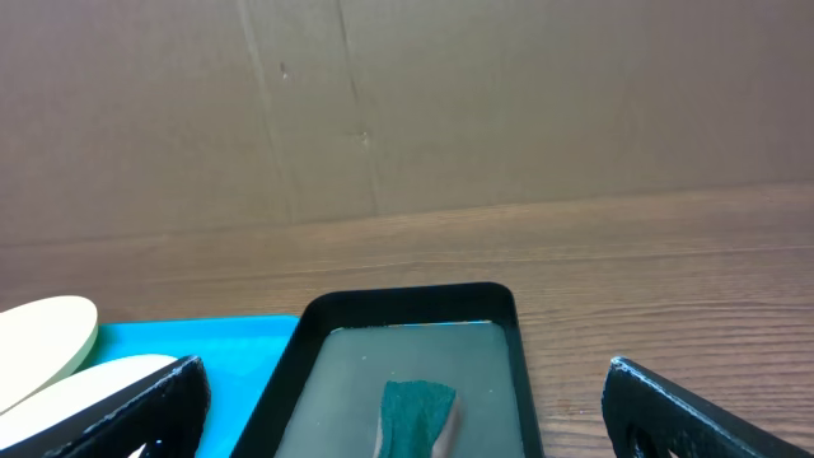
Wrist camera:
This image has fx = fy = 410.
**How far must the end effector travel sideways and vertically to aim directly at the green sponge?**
right 11mm; down 152mm

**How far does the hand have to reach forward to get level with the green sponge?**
132mm

